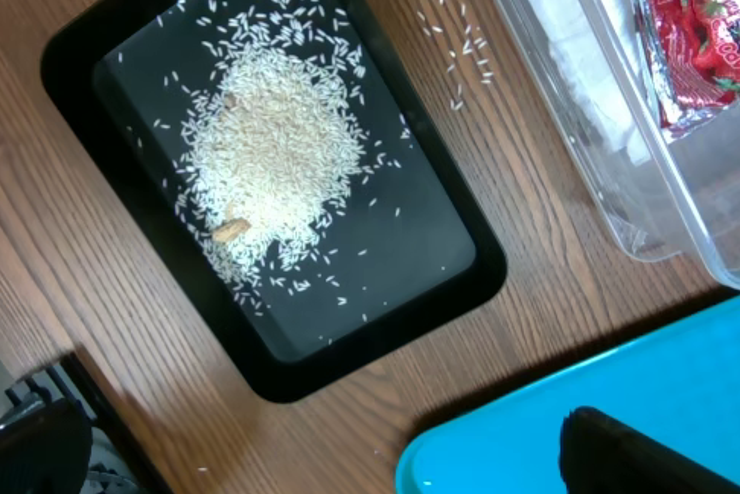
jaw tips to the teal tray at (707,384) forward along the gripper's pointing direction (inches) ... 8.1
lateral correction for the teal tray at (707,384) ... right
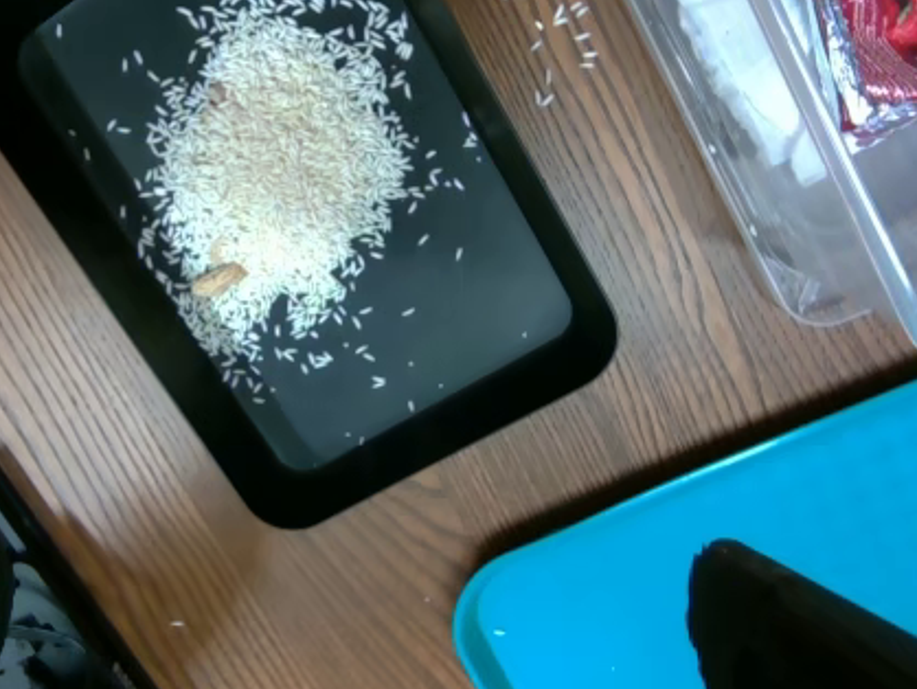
jaw tips to the teal tray at (893,499) forward along the gripper's pointing direction (inches) ... 8.1
lateral correction for the black tray at (505,339) ... right
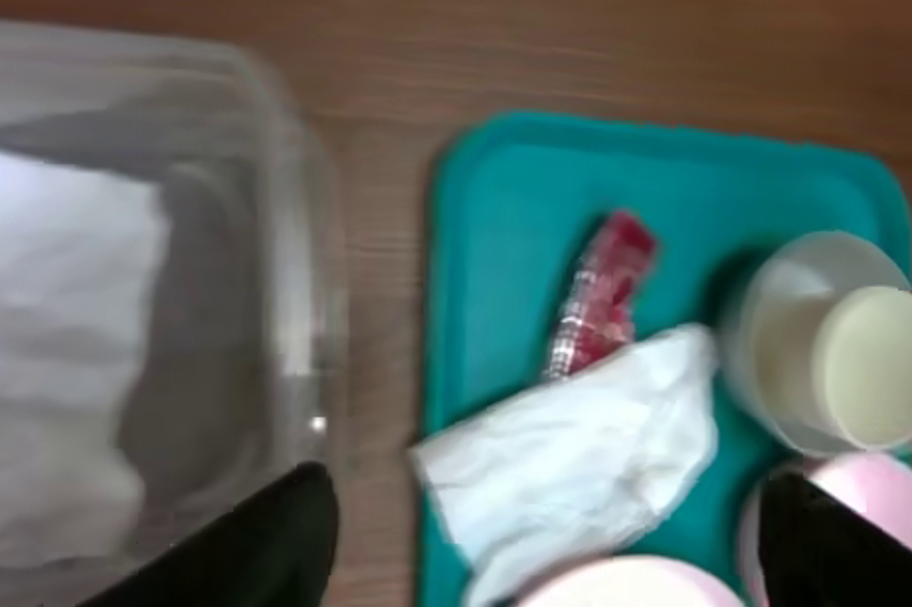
jaw tips to the teal tray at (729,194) forward along the gripper's pointing direction (inches) ... 11.3
lateral correction for the teal tray ... right
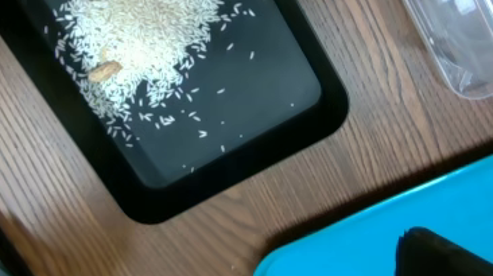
jaw tips to the black tray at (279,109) forward along the gripper's pointing direction (inches) ... 9.2
lateral correction for the black tray ... right
